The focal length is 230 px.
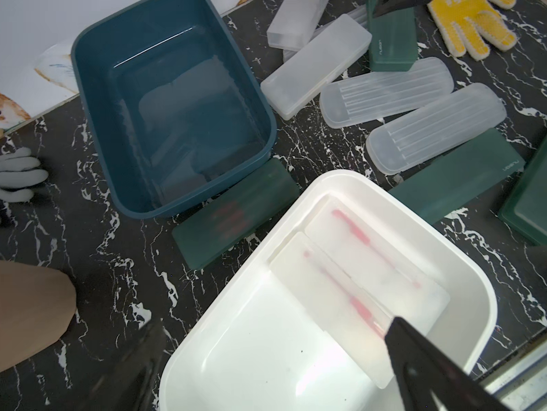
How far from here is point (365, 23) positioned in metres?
0.41

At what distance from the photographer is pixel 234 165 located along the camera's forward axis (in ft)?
1.27

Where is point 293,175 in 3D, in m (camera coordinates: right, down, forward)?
(0.033, -0.046, 0.378)

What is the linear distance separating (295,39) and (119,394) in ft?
1.51

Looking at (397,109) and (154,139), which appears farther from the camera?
(154,139)

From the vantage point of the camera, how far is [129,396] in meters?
0.08

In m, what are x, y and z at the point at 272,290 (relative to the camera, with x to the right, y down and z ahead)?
(-0.002, 0.111, 0.323)

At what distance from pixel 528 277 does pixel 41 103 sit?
88.1 cm

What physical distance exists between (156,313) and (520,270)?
1.726 feet

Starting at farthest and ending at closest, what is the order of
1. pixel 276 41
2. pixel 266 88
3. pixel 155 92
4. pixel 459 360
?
pixel 155 92 → pixel 276 41 → pixel 266 88 → pixel 459 360

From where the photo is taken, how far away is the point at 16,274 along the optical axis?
29.0 centimetres

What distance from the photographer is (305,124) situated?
1.305 feet

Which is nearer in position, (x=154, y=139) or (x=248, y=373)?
(x=248, y=373)

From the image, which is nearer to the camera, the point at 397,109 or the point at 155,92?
the point at 397,109

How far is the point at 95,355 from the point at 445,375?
0.44 m

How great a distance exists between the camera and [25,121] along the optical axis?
45.3cm

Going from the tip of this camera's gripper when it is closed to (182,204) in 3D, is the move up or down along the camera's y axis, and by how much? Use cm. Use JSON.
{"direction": "up", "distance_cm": 5.0}

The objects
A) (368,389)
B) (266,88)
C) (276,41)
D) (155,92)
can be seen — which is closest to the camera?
(368,389)

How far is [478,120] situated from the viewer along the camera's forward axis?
352 mm

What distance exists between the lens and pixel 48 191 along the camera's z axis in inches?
16.18

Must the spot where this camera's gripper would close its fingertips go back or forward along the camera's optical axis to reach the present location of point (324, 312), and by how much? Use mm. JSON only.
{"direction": "forward", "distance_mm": 210}

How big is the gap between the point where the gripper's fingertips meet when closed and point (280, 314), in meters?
0.24

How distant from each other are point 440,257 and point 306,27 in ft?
1.29

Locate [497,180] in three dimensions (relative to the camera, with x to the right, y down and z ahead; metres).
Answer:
(0.323, -0.034, 0.323)

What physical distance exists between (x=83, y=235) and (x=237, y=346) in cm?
30.4

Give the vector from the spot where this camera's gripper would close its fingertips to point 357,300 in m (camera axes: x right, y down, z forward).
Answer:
(0.109, 0.070, 0.210)

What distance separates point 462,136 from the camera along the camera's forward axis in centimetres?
35.1
